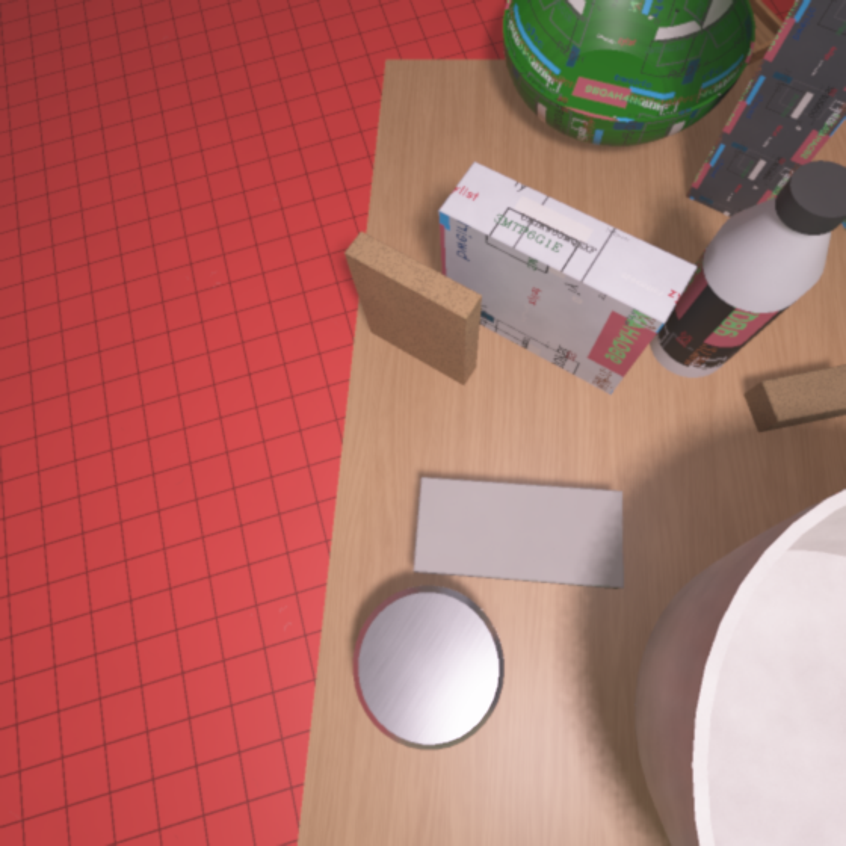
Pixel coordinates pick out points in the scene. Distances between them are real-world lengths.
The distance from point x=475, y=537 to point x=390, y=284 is 15.7cm.
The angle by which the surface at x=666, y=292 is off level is 0°.
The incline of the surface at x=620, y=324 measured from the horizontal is 90°.
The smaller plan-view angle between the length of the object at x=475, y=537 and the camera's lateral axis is 5°.
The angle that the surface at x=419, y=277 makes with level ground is 0°.
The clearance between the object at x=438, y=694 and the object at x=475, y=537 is 0.8cm.
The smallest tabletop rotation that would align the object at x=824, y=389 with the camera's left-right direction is 11°.
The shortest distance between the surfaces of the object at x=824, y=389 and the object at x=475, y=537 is 10.6cm.
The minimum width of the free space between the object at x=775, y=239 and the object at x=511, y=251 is 1.1cm.
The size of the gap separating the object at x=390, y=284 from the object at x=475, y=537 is 7.1cm.
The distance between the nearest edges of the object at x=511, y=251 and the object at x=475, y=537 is 7.0cm.
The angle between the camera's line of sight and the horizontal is 72°.
